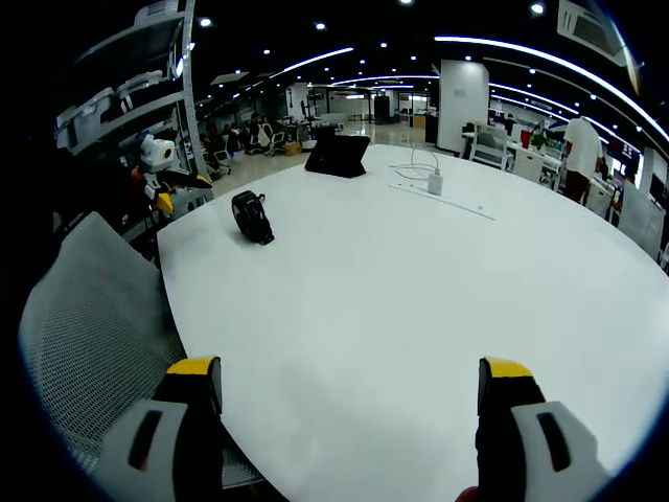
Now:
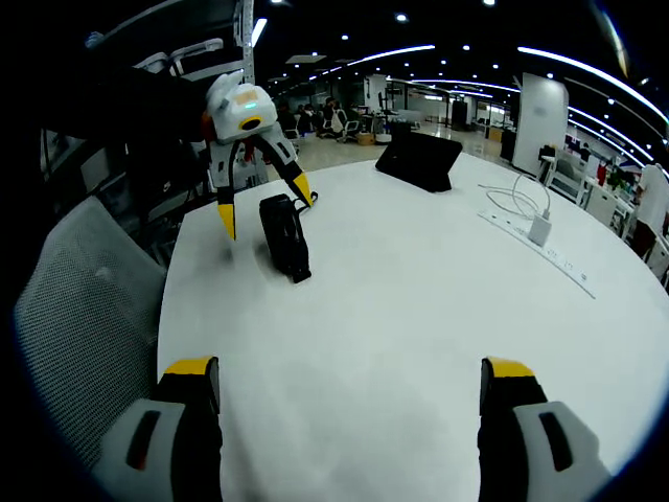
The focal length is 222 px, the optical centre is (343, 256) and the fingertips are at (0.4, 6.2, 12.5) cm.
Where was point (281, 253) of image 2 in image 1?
[251, 230]
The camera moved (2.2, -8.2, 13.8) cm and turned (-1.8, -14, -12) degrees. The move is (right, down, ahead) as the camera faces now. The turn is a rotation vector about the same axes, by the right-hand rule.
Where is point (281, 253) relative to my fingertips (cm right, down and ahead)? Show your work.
Same point in image 1: (251, 230)
Lens distortion: too large to triangulate
Estimated depth ≈ 26.5 cm
Right of the camera = (x - centre x) · depth / focal length = (281 - 343) · 26.5 / 222 = -7.4 cm
Down from the camera = (y - centre y) · depth / focal length = (253 - 256) · 26.5 / 222 = -0.4 cm
From the fingertips = (right, down, depth) - fingertips = (-7.4, -0.4, 26.5) - (0.4, 6.2, 12.5) = (-7.8, -6.6, 14.0) cm
Between the fingers? no
